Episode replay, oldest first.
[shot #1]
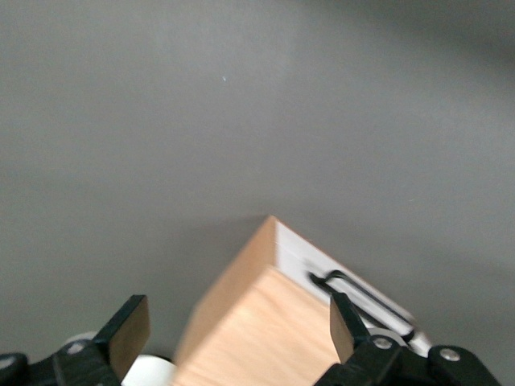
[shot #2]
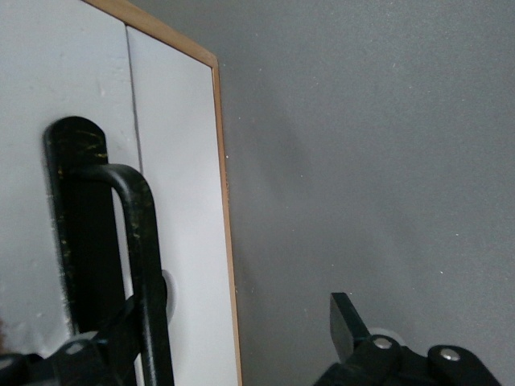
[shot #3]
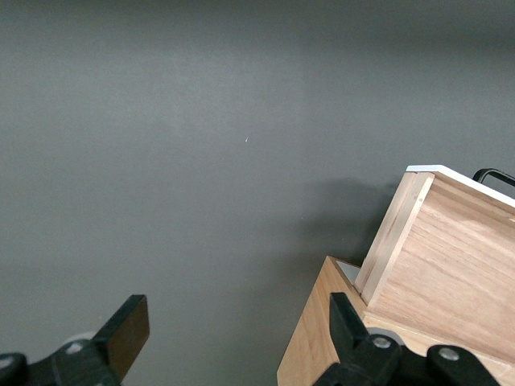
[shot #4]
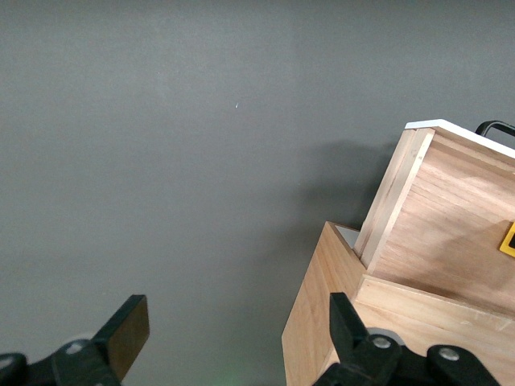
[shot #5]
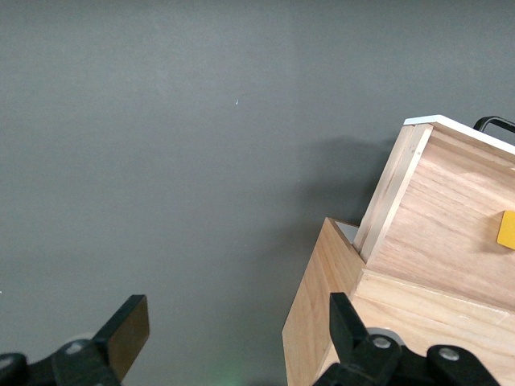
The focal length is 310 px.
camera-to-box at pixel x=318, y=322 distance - 44.8 cm
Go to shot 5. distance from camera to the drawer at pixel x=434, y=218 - 44.4 cm
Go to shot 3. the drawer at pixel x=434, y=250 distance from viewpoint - 44.8 cm
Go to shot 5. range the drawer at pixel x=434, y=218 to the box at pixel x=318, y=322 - 22.5 cm
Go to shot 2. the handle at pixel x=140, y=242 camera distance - 12.3 cm
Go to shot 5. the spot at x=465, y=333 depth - 37.7 cm
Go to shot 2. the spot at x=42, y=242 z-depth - 12.2 cm
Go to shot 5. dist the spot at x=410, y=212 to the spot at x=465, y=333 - 16.4 cm
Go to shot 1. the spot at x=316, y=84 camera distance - 51.8 cm
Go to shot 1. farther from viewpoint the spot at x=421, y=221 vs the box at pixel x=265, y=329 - The spot at x=421, y=221
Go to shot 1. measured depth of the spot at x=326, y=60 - 50.9 cm
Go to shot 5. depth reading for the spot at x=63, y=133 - 52.3 cm
